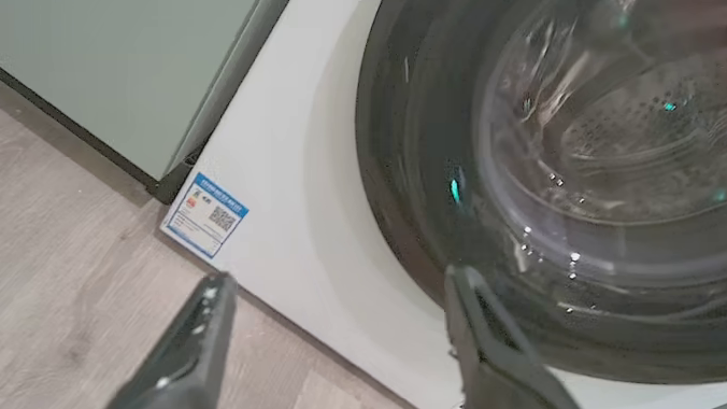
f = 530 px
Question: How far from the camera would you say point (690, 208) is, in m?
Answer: Maybe 0.471 m.

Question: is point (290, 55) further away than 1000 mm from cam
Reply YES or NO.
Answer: NO

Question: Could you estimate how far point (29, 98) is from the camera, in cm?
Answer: Around 69.3 cm.

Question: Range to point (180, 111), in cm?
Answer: Approximately 56.4 cm.

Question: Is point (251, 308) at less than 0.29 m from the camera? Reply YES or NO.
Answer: NO

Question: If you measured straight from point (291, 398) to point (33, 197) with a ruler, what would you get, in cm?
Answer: Close to 40.3 cm.

